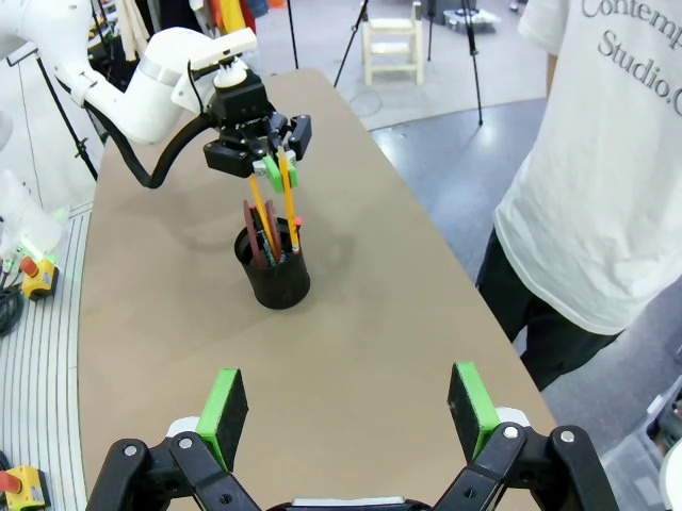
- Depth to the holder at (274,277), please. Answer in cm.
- About 46.8 cm from the camera.
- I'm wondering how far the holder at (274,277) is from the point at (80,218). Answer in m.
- Best guess: 0.770 m.
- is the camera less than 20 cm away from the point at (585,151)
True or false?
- false
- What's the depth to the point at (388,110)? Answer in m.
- Roughly 2.454 m from the viewpoint.
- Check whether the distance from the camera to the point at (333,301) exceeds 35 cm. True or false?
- true
